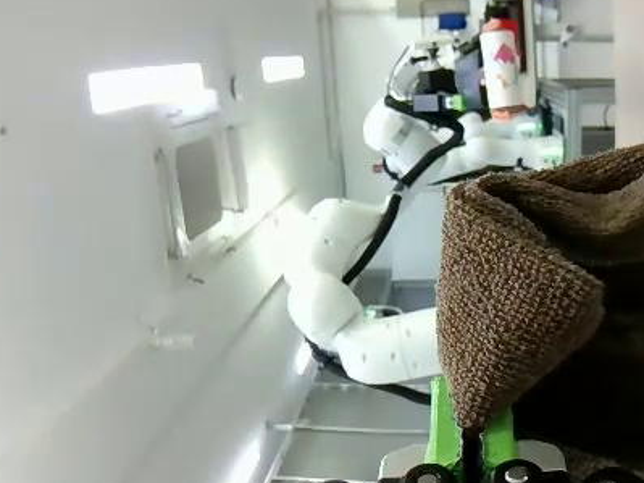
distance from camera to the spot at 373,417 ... 4.3 meters
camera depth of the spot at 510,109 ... 0.7 meters
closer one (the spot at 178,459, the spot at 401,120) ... The spot at 401,120
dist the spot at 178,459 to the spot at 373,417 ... 1.9 meters
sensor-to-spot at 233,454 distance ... 3.5 meters
